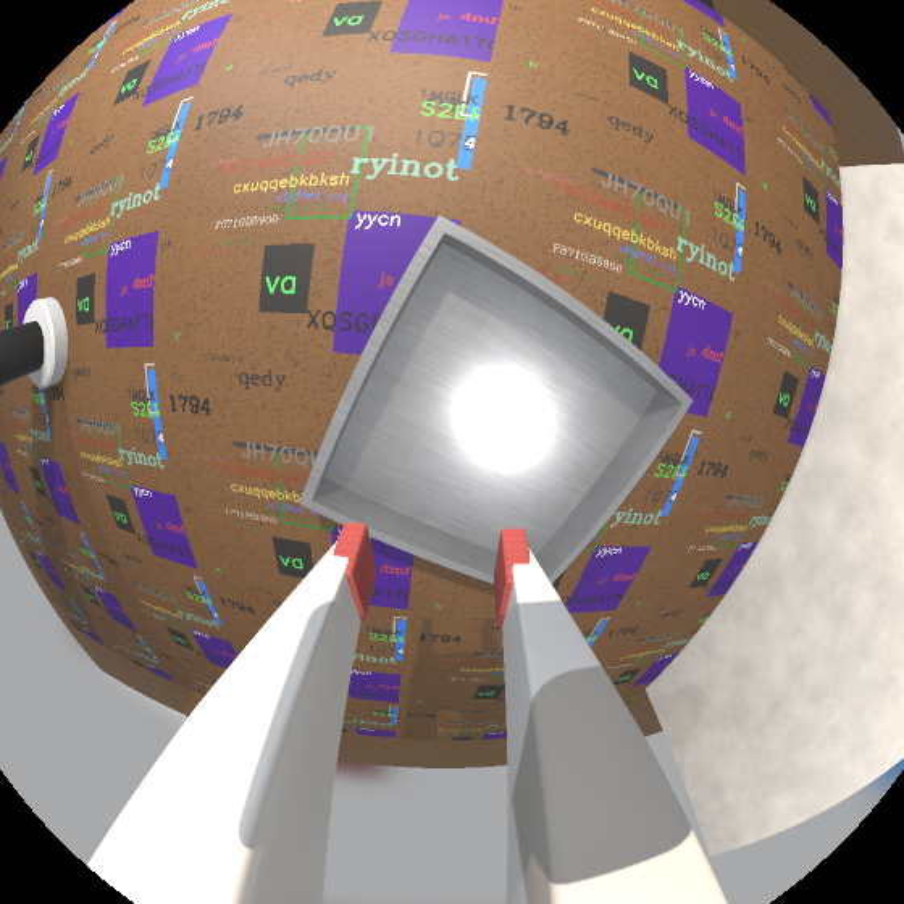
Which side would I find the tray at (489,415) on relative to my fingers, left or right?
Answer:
right
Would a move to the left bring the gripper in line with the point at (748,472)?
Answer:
no
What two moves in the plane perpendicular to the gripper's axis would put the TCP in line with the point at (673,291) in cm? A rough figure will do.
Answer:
right by 15 cm, up by 7 cm
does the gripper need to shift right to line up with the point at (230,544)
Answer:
no
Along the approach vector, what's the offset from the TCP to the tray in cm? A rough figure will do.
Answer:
13 cm
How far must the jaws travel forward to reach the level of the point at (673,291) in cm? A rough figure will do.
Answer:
16 cm
